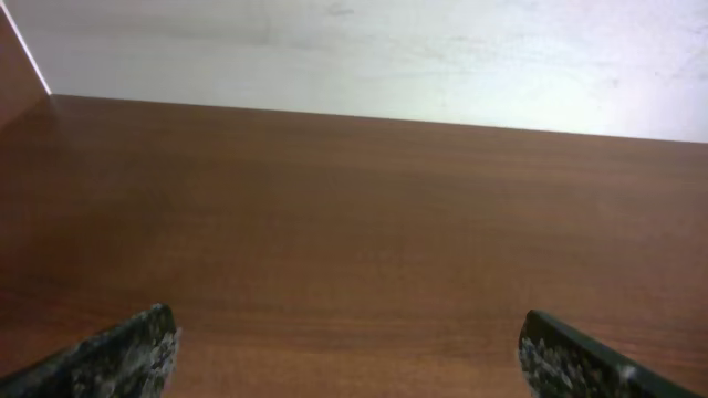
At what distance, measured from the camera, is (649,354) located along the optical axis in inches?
13.43

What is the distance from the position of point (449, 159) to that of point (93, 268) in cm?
48.3

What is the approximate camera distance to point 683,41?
1.747 ft

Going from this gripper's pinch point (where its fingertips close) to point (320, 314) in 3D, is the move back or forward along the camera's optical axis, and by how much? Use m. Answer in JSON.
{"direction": "forward", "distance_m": 0.258}

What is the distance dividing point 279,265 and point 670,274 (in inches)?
17.84

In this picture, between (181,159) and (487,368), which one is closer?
(487,368)

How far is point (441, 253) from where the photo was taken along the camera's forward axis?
0.42 metres

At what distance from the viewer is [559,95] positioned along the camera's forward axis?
1.965 ft

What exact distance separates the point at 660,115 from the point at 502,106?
27.3cm

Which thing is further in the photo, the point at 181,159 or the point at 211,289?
the point at 181,159

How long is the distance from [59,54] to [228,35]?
11.62 inches

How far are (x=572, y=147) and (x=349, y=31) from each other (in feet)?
1.38

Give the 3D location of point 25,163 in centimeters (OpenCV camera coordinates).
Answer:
(-45.8, -5.1, 49.5)

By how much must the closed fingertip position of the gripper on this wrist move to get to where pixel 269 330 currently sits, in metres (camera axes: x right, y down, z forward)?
(-0.079, 0.089, 0.242)

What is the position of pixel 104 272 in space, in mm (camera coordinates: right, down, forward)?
(-262, 76, 373)

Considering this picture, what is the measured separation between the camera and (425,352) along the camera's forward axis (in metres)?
0.33

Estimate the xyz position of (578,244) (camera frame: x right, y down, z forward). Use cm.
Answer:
(27.7, 5.6, 44.3)

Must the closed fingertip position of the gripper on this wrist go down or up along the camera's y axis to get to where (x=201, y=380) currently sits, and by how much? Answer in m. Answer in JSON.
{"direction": "down", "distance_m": 0.119}

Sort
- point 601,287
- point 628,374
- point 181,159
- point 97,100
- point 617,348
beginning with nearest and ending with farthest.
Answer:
point 628,374
point 617,348
point 601,287
point 181,159
point 97,100

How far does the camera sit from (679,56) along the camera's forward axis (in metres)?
0.55

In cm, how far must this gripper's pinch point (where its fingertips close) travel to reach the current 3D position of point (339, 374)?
24.7

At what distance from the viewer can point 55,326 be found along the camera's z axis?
0.33 metres

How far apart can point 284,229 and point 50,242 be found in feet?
0.85

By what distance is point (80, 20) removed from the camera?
0.55 meters

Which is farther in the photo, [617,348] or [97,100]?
[97,100]

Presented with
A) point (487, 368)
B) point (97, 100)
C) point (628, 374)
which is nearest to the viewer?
point (628, 374)

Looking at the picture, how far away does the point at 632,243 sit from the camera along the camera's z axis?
0.45 m
